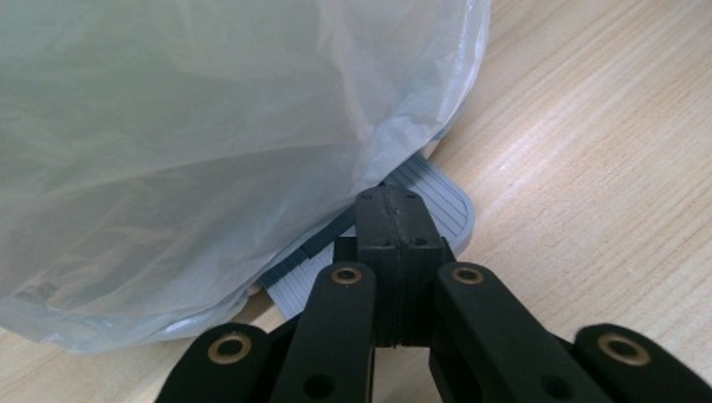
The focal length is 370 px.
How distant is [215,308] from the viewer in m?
0.10

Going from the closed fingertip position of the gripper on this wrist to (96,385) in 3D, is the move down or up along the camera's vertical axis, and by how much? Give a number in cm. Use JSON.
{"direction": "down", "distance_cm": 5.7}

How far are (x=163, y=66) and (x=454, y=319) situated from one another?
0.06 meters

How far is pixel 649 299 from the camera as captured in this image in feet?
0.31

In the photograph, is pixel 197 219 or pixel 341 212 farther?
pixel 341 212

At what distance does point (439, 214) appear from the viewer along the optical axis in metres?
0.11

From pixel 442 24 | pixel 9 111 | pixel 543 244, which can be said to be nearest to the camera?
pixel 9 111

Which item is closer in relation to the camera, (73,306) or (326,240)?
(73,306)

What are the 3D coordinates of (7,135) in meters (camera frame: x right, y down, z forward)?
(-0.039, -0.007, 0.040)

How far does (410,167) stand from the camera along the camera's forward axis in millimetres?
120

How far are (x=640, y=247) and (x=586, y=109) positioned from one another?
2.19 inches

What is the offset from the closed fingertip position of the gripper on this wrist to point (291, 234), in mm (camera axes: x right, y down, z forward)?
(-27, 1, -16)

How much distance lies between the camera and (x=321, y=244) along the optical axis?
0.344ft

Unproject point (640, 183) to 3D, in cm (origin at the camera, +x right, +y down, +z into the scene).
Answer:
(8.7, -0.6, 11.1)

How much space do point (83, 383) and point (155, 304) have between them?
0.08 metres

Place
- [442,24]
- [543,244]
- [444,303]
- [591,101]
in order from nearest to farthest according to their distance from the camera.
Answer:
[444,303]
[442,24]
[543,244]
[591,101]

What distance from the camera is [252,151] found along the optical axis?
63mm

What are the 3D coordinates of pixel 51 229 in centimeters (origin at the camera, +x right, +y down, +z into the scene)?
(-4.6, 0.4, 5.5)

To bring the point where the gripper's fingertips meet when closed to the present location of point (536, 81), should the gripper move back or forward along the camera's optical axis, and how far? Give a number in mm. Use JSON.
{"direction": "forward", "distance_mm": 32}

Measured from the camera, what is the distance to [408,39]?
0.09 meters

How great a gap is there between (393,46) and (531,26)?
11.9cm

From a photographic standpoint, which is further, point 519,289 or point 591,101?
point 591,101

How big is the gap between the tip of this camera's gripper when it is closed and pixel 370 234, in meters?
0.03

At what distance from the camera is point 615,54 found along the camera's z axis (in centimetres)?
14.2

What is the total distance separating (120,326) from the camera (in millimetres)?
86

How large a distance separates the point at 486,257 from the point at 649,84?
9.0cm

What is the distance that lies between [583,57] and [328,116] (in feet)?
0.43
